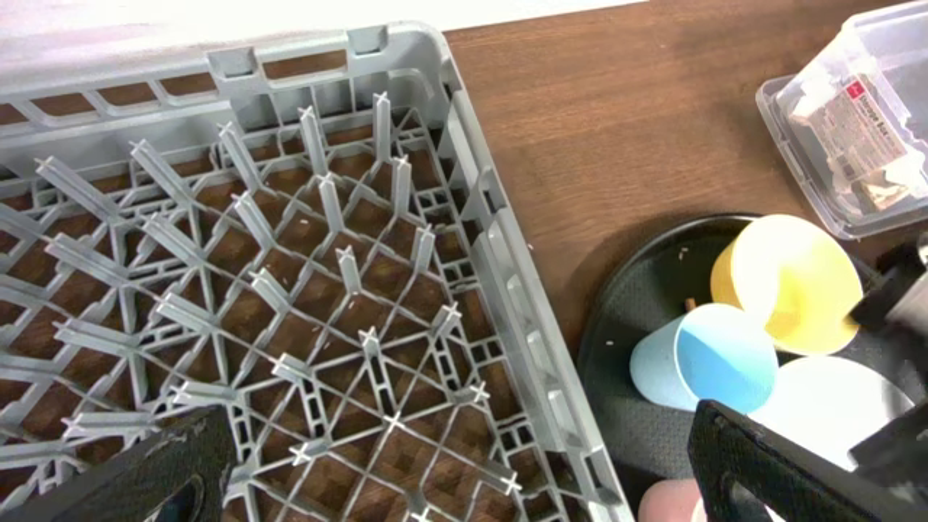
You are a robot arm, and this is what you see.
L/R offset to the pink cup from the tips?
My estimate is 15.0 centimeters to the right.
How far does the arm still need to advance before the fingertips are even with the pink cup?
Close to 15.5 centimeters.
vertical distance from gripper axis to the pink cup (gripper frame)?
Just 23.0 centimeters down.
